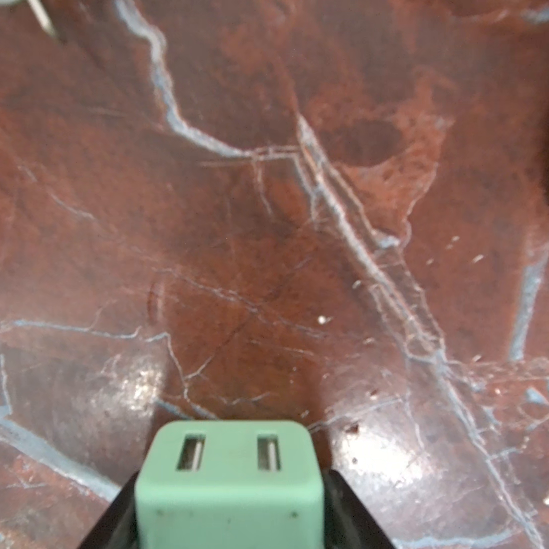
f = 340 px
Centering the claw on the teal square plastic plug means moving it 0.1 cm to the left and 2.3 cm up.
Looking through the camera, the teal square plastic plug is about 7.0 cm away.
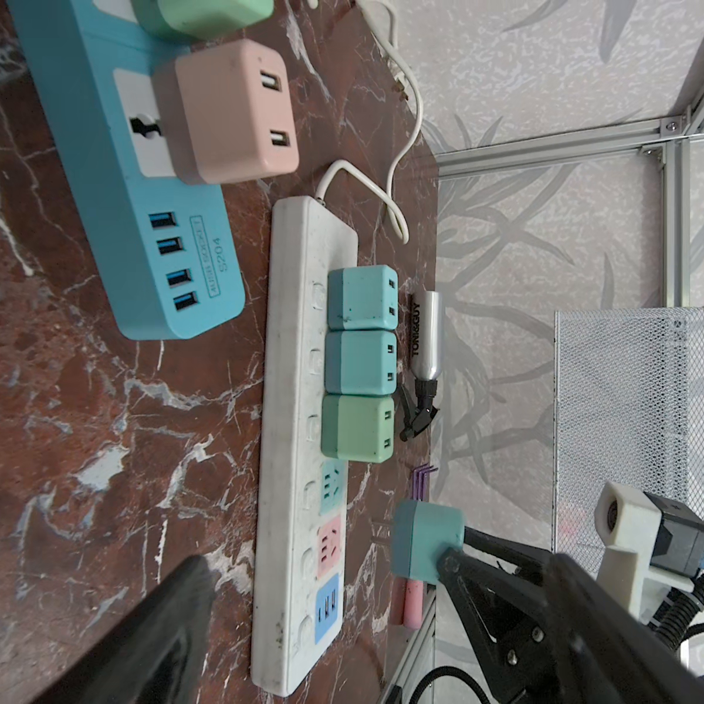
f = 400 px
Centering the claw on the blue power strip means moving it 8.9 cm to the left and 5.9 cm up.
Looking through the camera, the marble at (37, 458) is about 14.7 cm away.
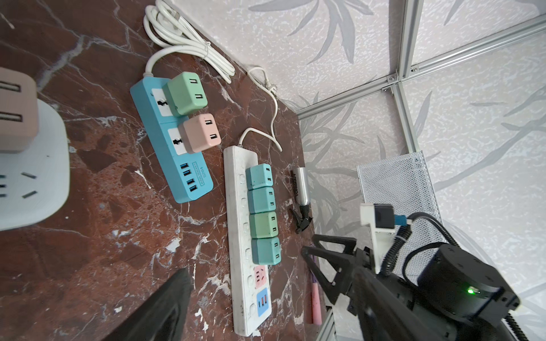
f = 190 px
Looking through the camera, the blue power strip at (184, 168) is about 26.4 cm away.
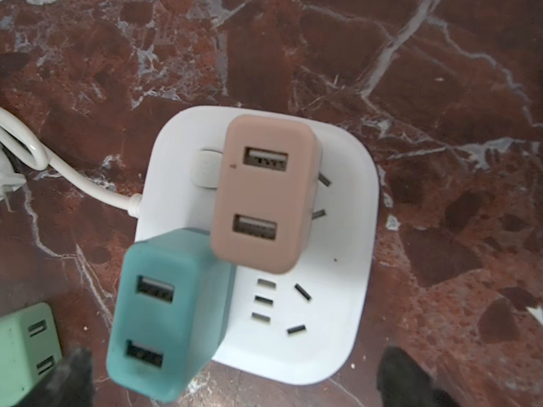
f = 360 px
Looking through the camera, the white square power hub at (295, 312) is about 14.1 cm away.
